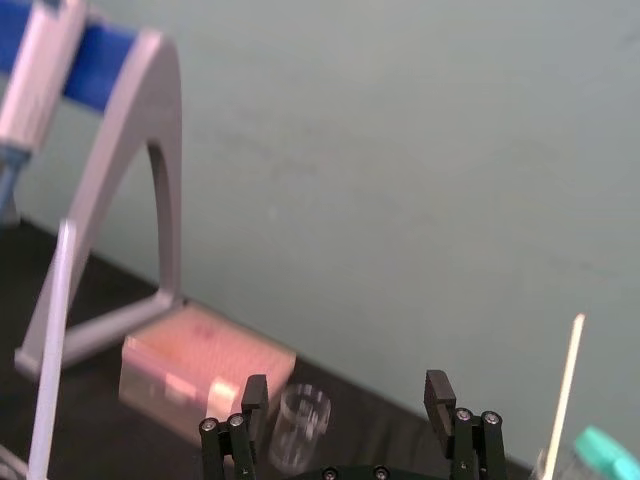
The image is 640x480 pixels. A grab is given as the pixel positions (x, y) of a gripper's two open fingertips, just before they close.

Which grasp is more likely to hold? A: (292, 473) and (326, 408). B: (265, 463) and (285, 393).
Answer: A

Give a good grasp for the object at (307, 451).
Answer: [[251, 427], [337, 456]]

